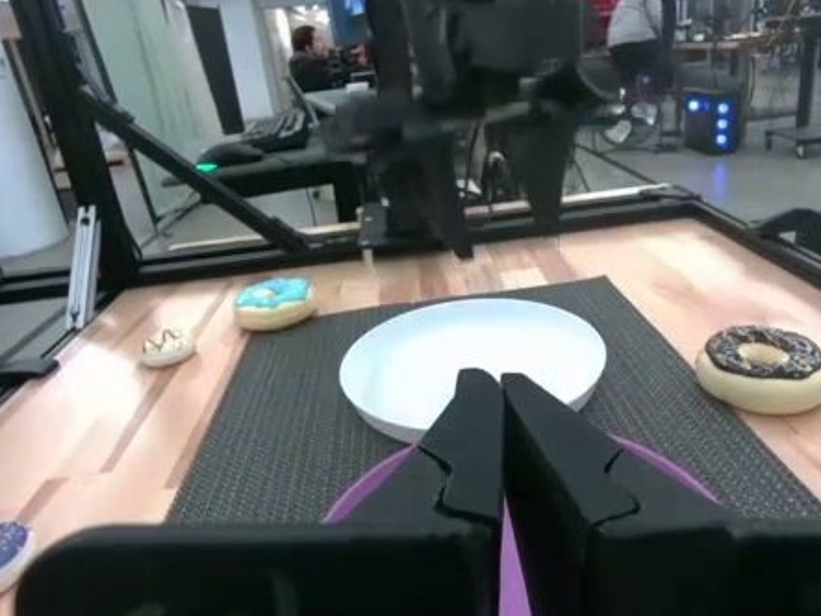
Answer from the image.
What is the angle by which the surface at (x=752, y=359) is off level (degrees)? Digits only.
3
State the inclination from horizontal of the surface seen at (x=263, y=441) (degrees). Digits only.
2
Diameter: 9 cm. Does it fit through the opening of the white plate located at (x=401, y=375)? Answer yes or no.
yes
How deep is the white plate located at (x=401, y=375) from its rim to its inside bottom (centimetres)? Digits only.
2
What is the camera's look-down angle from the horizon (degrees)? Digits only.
25
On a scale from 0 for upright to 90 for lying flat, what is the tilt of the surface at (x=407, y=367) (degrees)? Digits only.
88
